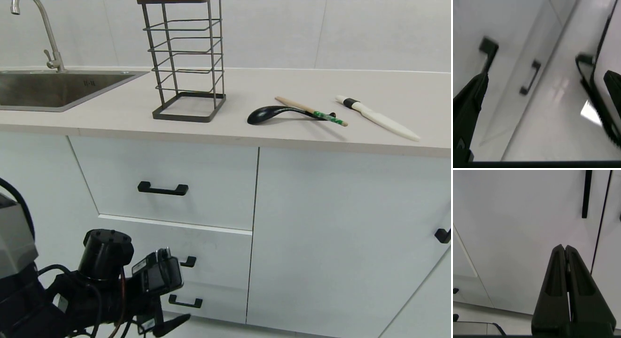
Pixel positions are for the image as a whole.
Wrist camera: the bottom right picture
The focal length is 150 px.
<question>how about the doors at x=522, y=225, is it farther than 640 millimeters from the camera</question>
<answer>No.</answer>
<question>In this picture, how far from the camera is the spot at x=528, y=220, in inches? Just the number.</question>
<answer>13.6</answer>
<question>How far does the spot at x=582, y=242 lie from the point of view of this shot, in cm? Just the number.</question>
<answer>34.0</answer>
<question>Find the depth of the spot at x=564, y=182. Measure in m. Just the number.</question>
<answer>0.271</answer>
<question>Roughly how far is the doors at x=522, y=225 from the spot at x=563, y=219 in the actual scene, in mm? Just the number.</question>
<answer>99</answer>
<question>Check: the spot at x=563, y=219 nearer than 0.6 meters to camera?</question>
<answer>Yes.</answer>
